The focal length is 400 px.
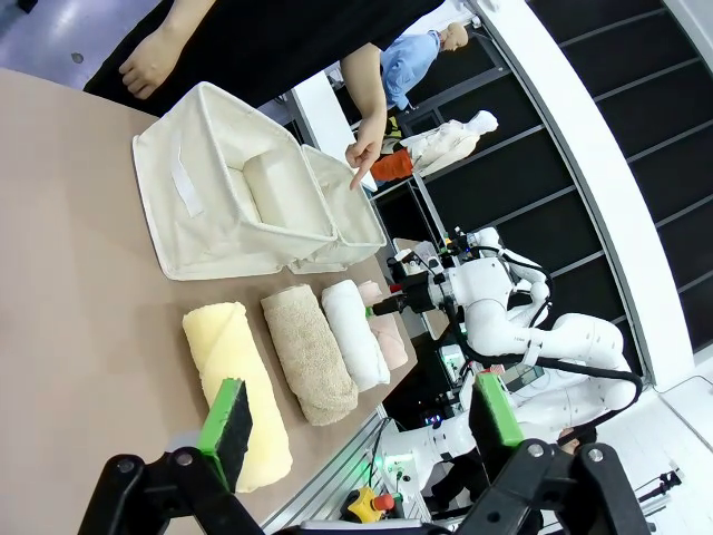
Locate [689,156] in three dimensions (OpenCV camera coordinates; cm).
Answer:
(337.4, -118.4, 295.6)

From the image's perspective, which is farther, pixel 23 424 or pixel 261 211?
pixel 261 211

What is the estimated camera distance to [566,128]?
11.420 feet

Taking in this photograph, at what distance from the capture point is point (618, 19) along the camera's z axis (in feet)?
9.940

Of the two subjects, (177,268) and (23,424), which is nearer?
(23,424)

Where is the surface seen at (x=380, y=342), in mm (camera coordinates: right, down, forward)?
(63, 173, 1002)

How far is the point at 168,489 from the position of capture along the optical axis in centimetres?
8.7

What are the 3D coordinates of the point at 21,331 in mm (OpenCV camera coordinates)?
(-287, 50, 260)

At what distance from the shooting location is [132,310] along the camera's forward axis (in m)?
0.390

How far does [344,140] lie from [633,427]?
11.862 ft

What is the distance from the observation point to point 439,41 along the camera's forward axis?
2236 millimetres

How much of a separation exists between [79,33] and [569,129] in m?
4.058

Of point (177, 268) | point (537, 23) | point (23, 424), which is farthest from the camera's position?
point (537, 23)

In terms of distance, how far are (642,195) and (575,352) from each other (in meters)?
3.526

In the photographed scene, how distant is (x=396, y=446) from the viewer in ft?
3.443

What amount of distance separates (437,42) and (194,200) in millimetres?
2358

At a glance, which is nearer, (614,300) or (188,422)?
(188,422)

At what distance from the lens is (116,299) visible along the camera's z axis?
0.377m

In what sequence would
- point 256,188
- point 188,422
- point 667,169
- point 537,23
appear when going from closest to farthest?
point 188,422, point 256,188, point 667,169, point 537,23

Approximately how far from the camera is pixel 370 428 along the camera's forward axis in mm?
1073

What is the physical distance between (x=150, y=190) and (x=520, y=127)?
4.181m

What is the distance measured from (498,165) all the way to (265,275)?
12.931 feet

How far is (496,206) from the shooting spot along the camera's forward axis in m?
4.116
